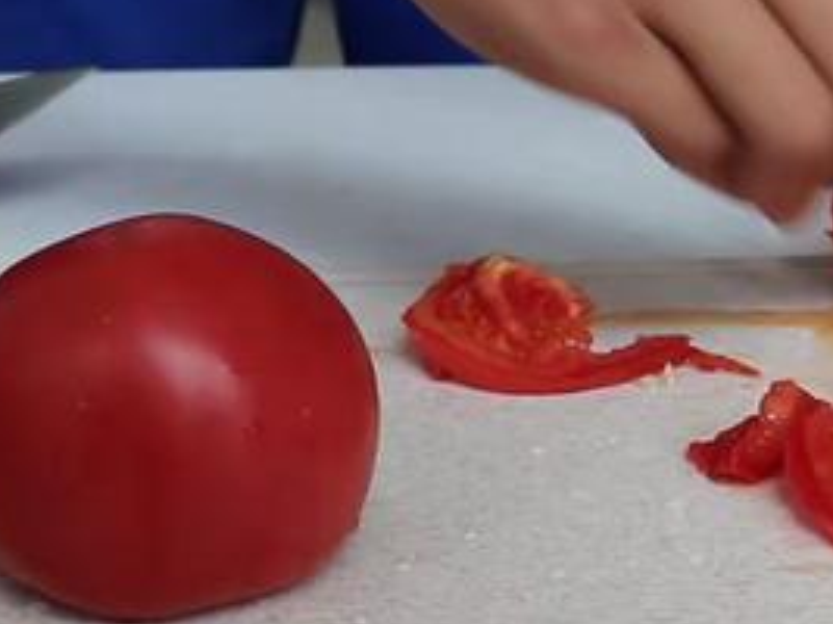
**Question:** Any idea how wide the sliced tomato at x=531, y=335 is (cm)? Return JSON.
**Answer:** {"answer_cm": 2.7}

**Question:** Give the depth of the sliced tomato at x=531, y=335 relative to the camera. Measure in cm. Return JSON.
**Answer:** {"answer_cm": 81.6}

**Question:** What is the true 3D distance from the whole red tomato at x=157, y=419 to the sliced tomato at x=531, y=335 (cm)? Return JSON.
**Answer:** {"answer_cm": 14.1}

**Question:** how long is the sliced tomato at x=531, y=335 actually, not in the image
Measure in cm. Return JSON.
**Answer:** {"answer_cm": 7.9}

